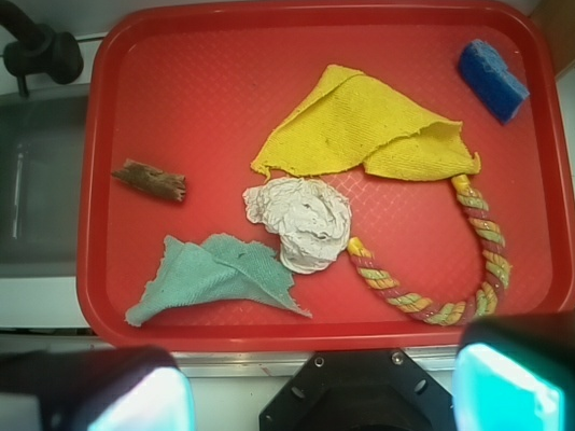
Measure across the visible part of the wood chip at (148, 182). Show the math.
Actual size ≈ 2.2 cm
Opposite edges: (146, 193), (153, 167)
Apparent size = √((153 − 146)² + (193 − 167)²) = 27 px
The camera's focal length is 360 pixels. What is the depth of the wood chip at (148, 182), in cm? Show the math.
Distance from the camera = focal length × actual size / apparent size = 360 × 2.2 / 27 = 29.3 cm
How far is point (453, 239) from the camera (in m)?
0.287
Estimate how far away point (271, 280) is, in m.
0.279
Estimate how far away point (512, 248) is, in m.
0.286
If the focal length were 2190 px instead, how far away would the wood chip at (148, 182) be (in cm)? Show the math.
Distance from the camera = focal length × actual size / apparent size = 2190 × 2.2 / 27 = 178.4 cm
